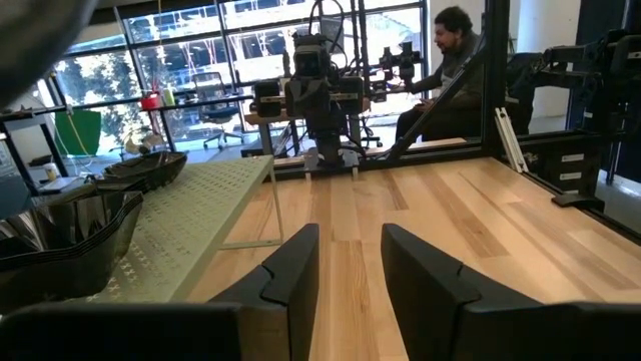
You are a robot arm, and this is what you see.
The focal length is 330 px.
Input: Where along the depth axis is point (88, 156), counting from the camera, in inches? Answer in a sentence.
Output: Point (88, 156) has a depth from the camera of 164.9 inches.
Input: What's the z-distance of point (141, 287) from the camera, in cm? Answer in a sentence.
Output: Measured from the camera, point (141, 287) is 18.9 centimeters away.
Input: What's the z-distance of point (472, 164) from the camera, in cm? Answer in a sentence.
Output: Seen from the camera, point (472, 164) lies at a depth of 69.8 centimeters.
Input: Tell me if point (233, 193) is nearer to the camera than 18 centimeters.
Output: no
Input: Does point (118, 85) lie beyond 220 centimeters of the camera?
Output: yes
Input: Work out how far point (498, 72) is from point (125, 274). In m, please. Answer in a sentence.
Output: The 3D distance between point (498, 72) and point (125, 274) comes to 0.719 meters.
